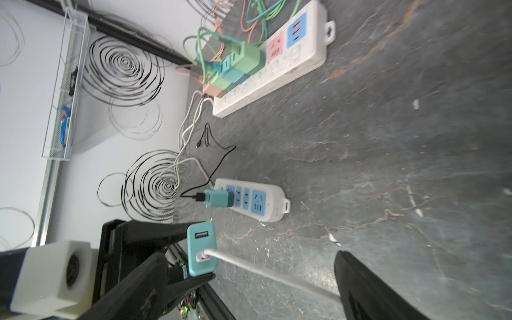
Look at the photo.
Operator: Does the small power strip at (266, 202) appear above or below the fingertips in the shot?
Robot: Above.
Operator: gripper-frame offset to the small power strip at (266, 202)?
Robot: Right: 2.6 centimetres, down: 8.5 centimetres, forward: 14.7 centimetres.
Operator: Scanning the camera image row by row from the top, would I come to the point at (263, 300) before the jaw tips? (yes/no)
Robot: No.
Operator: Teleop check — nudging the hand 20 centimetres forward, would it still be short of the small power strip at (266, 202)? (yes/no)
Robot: No.
